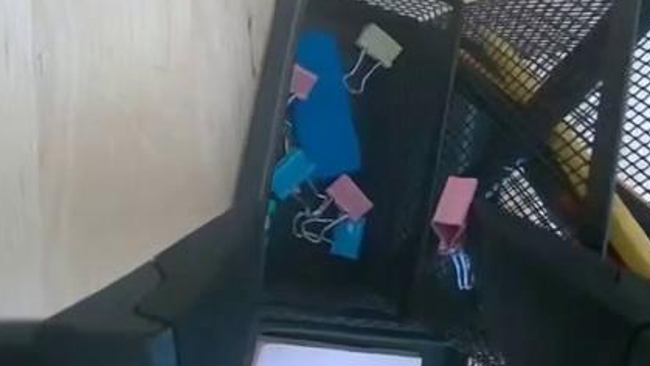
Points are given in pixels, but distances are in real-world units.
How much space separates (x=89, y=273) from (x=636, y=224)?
0.499 ft

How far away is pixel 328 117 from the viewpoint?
0.581 ft

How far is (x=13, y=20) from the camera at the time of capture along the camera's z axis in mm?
143

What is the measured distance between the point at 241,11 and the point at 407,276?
0.106 m

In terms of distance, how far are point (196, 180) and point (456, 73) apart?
92mm

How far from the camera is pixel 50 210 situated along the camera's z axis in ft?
0.496

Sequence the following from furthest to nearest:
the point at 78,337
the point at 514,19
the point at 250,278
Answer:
the point at 514,19 → the point at 250,278 → the point at 78,337

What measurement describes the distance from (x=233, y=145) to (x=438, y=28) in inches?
3.18

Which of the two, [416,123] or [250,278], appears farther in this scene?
[416,123]

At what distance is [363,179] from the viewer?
0.184m

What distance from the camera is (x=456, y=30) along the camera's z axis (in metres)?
0.164

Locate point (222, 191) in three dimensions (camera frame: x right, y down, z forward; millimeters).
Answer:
(-34, 3, 170)

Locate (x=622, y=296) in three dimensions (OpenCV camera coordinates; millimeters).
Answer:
(39, 15, 66)

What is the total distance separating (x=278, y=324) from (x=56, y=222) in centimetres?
7.4

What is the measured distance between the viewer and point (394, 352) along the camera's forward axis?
0.184 m

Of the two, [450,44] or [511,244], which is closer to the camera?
[511,244]

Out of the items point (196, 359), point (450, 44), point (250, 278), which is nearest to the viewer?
point (196, 359)

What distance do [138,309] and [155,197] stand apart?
0.347 ft

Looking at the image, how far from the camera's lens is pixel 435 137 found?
0.539ft

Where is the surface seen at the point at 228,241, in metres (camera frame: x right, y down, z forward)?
(-0.016, 0.009, 0.084)

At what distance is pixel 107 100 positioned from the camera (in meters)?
0.154

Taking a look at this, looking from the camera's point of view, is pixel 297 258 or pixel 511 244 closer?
pixel 511 244

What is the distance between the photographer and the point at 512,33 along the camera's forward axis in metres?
0.144
